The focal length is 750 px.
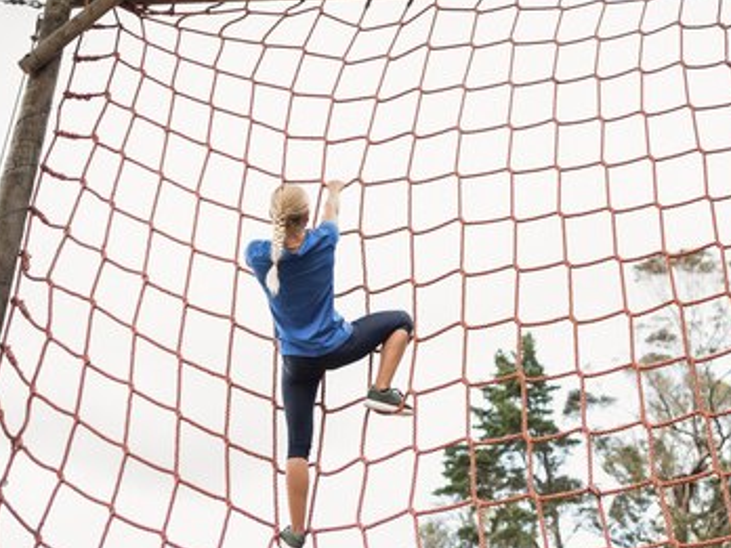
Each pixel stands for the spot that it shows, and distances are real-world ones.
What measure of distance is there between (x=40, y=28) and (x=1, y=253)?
2.92 ft

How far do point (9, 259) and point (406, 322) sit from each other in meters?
1.24

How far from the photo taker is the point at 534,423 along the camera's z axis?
52.1 feet

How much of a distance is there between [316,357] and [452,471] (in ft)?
47.2

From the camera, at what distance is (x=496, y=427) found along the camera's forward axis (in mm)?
15453

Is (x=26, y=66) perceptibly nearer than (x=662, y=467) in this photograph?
Yes

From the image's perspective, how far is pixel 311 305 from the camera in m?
2.57

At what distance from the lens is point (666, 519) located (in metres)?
2.09

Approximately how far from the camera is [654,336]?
13147 millimetres

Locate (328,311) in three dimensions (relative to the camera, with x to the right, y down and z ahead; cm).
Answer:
(-12, 13, 259)

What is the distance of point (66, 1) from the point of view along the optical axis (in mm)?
2790

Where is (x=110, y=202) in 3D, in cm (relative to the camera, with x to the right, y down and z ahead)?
(-86, -24, 269)

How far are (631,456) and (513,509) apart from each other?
2.68 meters

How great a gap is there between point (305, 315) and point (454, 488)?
14.4 meters

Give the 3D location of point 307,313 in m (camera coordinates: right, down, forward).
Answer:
(-0.19, 0.14, 2.57)

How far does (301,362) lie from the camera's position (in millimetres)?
2561

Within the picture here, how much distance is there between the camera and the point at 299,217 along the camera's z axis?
99.6 inches

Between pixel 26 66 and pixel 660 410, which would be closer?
pixel 26 66

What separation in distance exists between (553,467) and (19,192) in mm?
16513

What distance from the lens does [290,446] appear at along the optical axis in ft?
8.26
